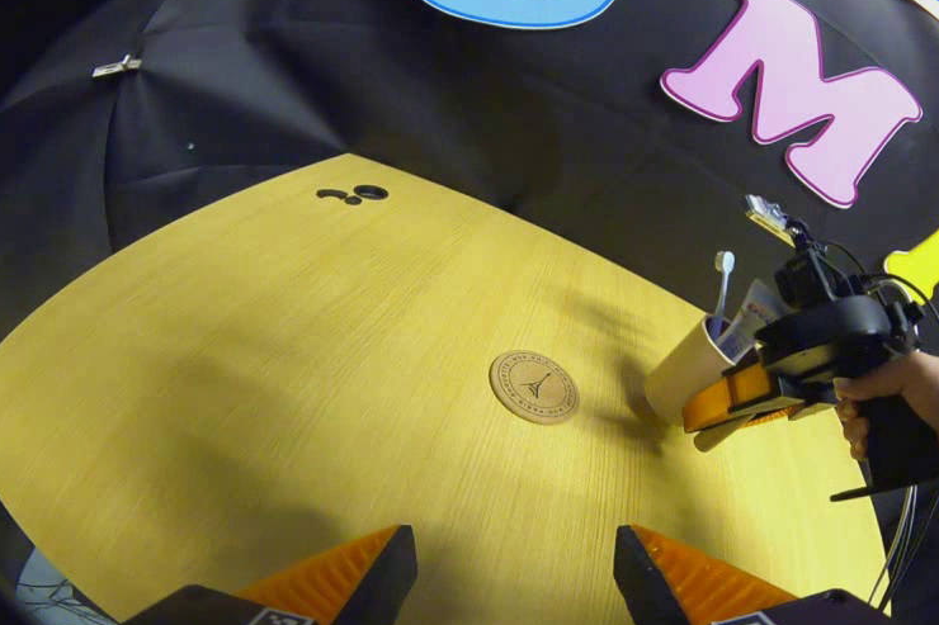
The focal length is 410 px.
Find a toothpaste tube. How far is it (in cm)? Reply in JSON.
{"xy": [754, 315], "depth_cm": 30.6}
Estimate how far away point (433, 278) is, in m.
0.449
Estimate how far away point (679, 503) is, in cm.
35.4
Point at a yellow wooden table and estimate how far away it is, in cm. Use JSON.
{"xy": [244, 372], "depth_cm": 26.8}
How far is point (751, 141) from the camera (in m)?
0.436
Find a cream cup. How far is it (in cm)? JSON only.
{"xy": [687, 369], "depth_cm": 35.6}
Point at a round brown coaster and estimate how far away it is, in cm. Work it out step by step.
Location: (536, 386)
Edge pixels: (492, 366), (577, 409)
Size in pixels = √((577 - 492)² + (409 - 366)²) = 95 px
True size ≈ 9.6 cm
Depth = focal length × true size / size in pixels = 410 × 9.6 / 95 = 41.4 cm
